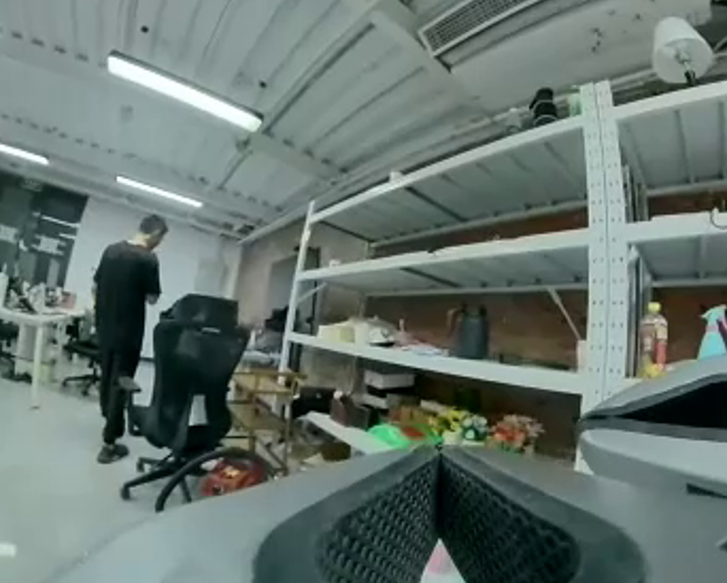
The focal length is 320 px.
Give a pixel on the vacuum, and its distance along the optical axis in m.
239,473, 1.23 metres

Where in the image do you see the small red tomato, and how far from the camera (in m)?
I can't spot any small red tomato.

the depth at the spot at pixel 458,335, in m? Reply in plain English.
Somewhere near 1.21 metres.

